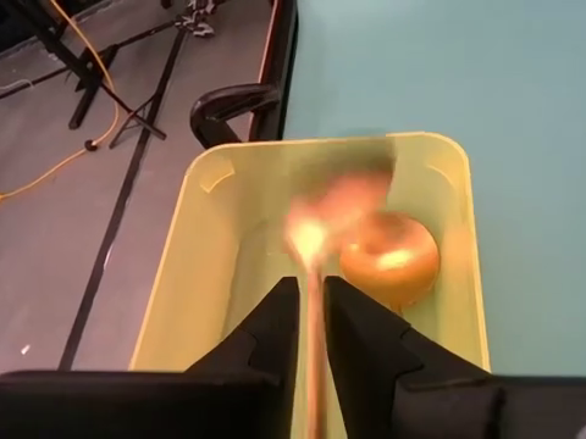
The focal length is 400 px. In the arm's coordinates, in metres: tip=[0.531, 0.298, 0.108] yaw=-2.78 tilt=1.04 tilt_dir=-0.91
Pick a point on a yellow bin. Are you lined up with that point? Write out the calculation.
Yellow bin: pixel (232, 231)
Going straight down, the gripper lands at: (391, 376)
Offset right in the picture ≈ -0.068 m
Offset up in the picture ≈ 0.080 m
Picture right, in the arm's axes = (cos(yaw), sin(yaw)) = (cos(-2.78), sin(-2.78)) = (-0.935, -0.354)
Picture up, in the arm's axes = (-sin(yaw), cos(yaw)) = (0.354, -0.935)
Move = offset right * picture right + offset up * picture up = -0.068 * (-0.935, -0.354) + 0.080 * (0.354, -0.935) = (0.092, -0.051) m
Target = tip + move = (0.531, 0.298) + (0.092, -0.051) = (0.623, 0.247) m
Length of the move = sqrt(0.092^2 + (-0.051)^2) = 0.105 m
Lined up (within 0.02 m)? 0.105 >= 0.02, so no
